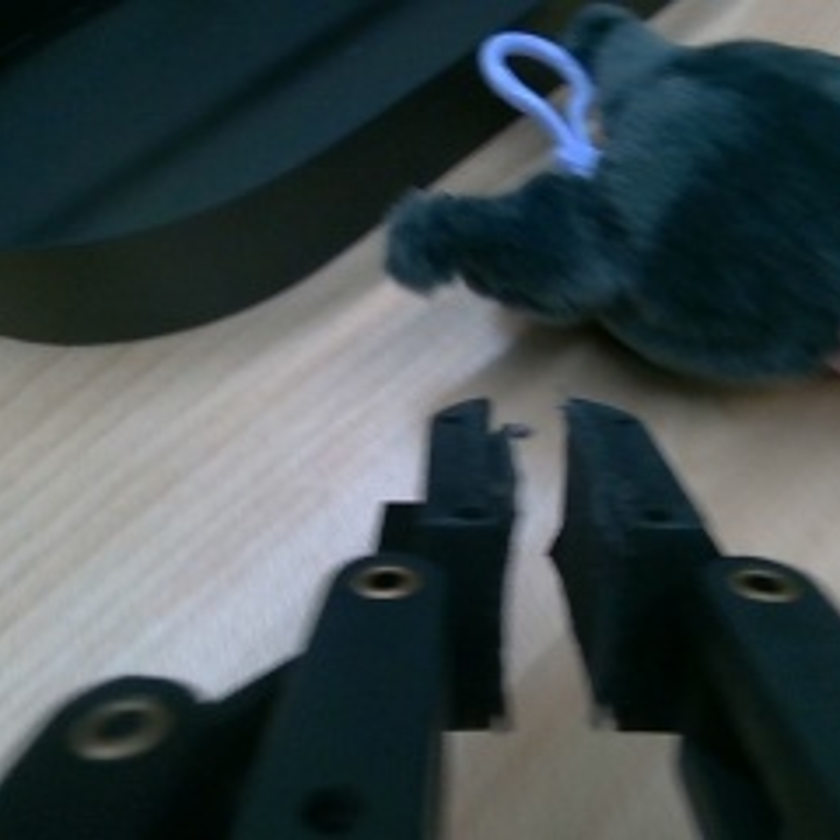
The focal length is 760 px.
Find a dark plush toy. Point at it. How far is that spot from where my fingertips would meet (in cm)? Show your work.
Where the fingertips would meet: pixel (520, 470), depth: about 11.4 cm
Dark plush toy: pixel (705, 250), depth: about 12.6 cm
Forward = object depth - fingertip depth = 12.6 - 11.4 = 1.2 cm
Right of the fingertips: about 3.2 cm
Down from the fingertips: about -3.6 cm
Straight-line distance = sqrt(forward^2 + right^2 + down^2) = sqrt(1.2^2 + 3.2^2 + (-3.6)^2) = 5.0 cm
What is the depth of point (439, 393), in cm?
16.1
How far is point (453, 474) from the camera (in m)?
0.087
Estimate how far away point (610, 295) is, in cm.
13.5
